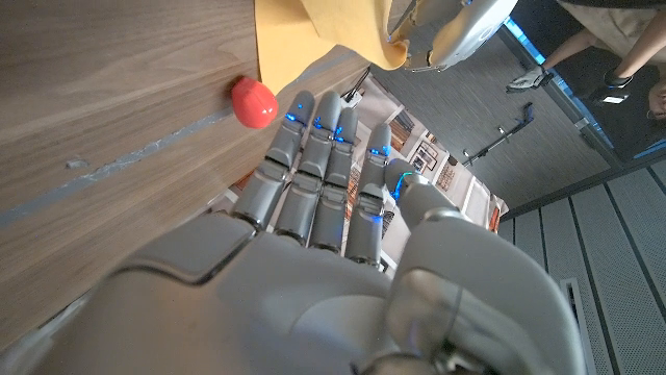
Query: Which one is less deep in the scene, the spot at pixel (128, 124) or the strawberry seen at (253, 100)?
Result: spot at pixel (128, 124)
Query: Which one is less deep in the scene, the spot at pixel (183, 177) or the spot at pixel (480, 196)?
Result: spot at pixel (183, 177)
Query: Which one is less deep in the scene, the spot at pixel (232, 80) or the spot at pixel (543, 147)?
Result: spot at pixel (232, 80)
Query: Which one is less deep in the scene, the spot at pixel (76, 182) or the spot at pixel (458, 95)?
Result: spot at pixel (76, 182)
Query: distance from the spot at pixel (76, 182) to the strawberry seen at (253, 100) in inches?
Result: 7.6
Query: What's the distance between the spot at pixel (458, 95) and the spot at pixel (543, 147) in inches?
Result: 28.3
